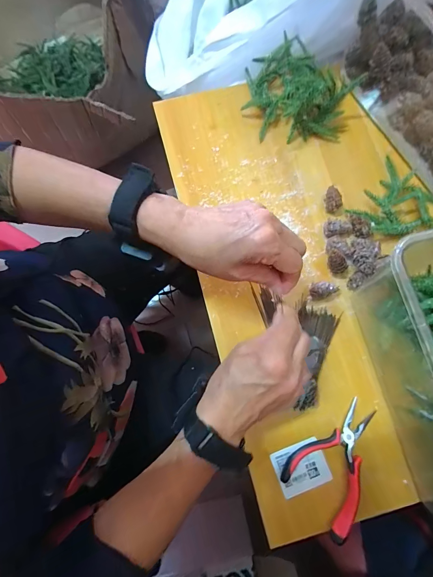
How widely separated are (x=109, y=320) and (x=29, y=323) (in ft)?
0.379

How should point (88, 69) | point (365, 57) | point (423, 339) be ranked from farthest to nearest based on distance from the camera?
point (88, 69)
point (365, 57)
point (423, 339)

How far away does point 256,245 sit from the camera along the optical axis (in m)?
0.235

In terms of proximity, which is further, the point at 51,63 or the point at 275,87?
the point at 51,63

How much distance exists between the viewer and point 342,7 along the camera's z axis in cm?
39.9

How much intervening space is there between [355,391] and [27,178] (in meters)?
0.416

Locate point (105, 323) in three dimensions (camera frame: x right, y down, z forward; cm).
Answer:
(-14.7, 4.6, 38.3)

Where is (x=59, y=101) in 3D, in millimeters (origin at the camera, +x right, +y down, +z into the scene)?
(-270, -322, 497)

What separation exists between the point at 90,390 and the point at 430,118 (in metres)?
0.519

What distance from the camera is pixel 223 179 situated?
0.409 meters

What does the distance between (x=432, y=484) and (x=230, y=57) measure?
605mm

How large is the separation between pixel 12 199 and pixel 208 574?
0.669m

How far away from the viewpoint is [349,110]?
43.2 centimetres

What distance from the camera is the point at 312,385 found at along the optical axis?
0.337m

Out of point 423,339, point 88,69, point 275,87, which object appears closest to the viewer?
point 423,339

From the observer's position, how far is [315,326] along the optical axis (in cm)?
36.3

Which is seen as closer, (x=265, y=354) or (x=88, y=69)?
(x=265, y=354)

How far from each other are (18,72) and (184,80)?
3.022 ft

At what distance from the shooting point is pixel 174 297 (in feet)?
2.835

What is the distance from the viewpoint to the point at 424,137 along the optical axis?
379 millimetres

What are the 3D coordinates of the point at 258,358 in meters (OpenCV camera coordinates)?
(0.037, 0.062, 0.255)

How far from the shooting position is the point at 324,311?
370 millimetres
